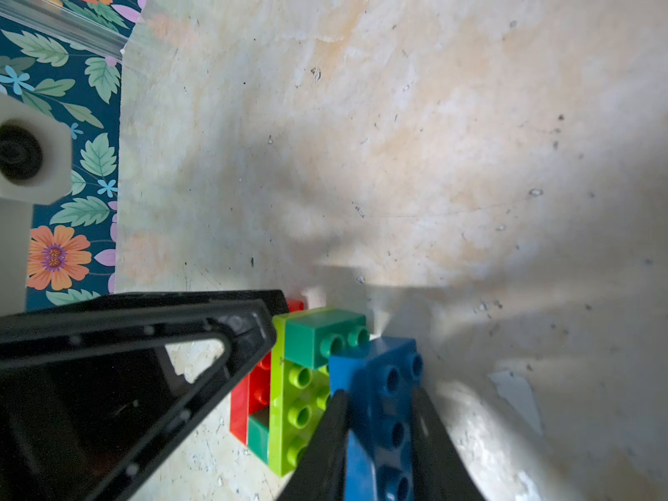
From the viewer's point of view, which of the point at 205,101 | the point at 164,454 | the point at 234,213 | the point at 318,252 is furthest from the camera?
the point at 205,101

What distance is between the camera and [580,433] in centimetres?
7.4

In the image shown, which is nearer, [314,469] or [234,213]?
[314,469]

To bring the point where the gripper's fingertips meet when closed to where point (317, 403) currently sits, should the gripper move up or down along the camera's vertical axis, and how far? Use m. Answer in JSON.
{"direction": "down", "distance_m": 0.018}

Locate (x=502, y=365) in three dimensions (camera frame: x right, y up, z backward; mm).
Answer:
(57, -36, -89)

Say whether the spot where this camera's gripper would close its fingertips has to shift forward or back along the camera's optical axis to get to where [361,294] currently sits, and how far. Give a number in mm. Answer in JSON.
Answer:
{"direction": "forward", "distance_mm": 39}

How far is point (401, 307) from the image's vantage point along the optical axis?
0.12 metres

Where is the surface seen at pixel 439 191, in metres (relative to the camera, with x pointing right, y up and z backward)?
(0.042, 0.022, -0.105)

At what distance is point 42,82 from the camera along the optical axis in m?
0.56

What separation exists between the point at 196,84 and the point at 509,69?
0.30 metres

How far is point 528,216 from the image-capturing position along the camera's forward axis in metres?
0.08

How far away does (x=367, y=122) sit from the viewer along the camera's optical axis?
13.2cm

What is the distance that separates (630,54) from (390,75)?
3.28 inches

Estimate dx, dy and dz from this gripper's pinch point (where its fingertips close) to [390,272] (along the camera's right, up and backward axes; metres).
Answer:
(0.012, 0.040, -0.027)

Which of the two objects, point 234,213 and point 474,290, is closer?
point 474,290

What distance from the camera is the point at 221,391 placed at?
4.59 inches

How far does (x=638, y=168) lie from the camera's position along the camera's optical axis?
6.4 centimetres

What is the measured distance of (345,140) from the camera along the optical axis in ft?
0.47

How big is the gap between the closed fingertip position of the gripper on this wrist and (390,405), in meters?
0.007

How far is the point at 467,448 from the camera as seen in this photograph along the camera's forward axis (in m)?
0.10

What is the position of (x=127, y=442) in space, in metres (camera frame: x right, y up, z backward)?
(-0.071, -0.062, -0.111)

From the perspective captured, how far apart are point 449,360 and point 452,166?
0.07 m

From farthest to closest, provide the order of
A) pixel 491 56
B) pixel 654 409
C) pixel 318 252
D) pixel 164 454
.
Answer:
pixel 318 252 → pixel 164 454 → pixel 491 56 → pixel 654 409

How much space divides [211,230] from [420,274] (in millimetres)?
207

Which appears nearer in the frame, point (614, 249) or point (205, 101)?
point (614, 249)

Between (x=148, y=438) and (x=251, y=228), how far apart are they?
0.13 metres

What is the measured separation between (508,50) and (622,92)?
37mm
